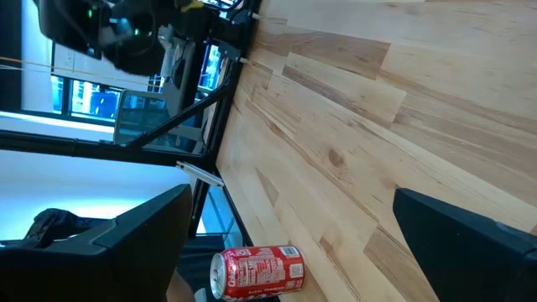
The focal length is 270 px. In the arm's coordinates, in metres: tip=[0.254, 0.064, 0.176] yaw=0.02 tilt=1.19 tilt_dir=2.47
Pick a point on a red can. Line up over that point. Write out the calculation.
Red can: pixel (256, 273)
Where the gripper would land: (520, 211)
Gap right in the picture: about -0.251 m
Gap up in the picture: about -0.067 m
Picture right, in the arm's axes = (cos(yaw), sin(yaw)) = (cos(0.02), sin(0.02)) = (1.000, 0.020)
Picture up, in the arm's axes = (-sin(yaw), cos(yaw)) = (-0.020, 1.000)
Move = gap right * picture right + gap up * picture up = -0.251 * (1.000, 0.020) + (-0.067) * (-0.020, 1.000) = (-0.250, -0.072) m
Goal = tip + move = (0.254, 0.064) + (-0.250, -0.072) = (0.004, -0.008) m
Distance to move = sqrt((-0.250)^2 + (-0.072)^2) = 0.260 m
Lined up already (within 0.02 m)? 0.260 >= 0.02, so no
